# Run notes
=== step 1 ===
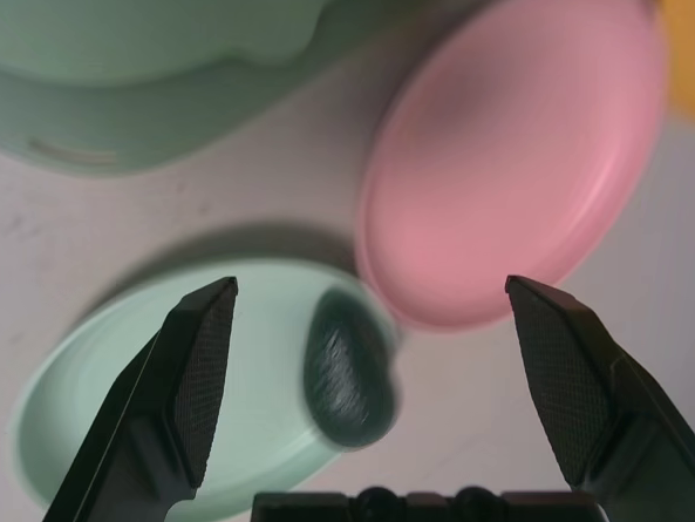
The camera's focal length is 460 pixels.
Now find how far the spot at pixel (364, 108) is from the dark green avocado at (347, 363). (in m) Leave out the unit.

0.135

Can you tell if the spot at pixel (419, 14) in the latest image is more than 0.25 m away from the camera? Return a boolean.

False

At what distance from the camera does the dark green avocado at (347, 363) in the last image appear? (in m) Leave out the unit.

0.257

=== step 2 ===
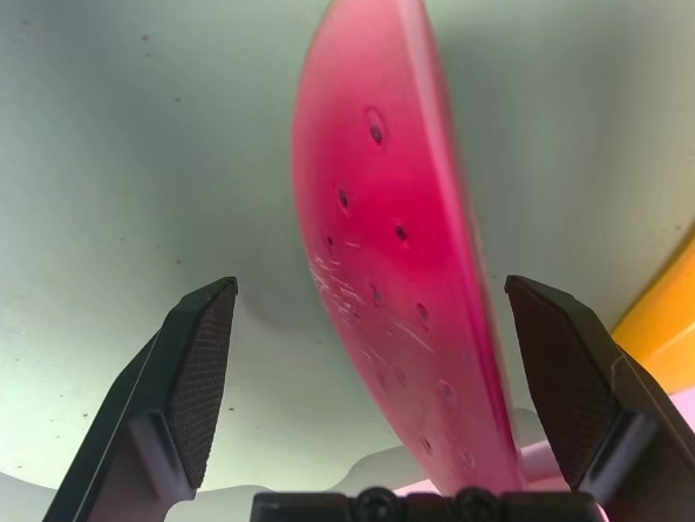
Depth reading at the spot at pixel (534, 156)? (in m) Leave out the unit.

0.140

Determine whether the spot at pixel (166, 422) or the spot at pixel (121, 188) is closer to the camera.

spot at pixel (166, 422)

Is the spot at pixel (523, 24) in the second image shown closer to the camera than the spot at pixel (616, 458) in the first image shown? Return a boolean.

False

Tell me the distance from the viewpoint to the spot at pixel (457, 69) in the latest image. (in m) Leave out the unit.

0.127

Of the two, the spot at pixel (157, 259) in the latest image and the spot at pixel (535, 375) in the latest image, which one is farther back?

spot at pixel (157, 259) in the latest image

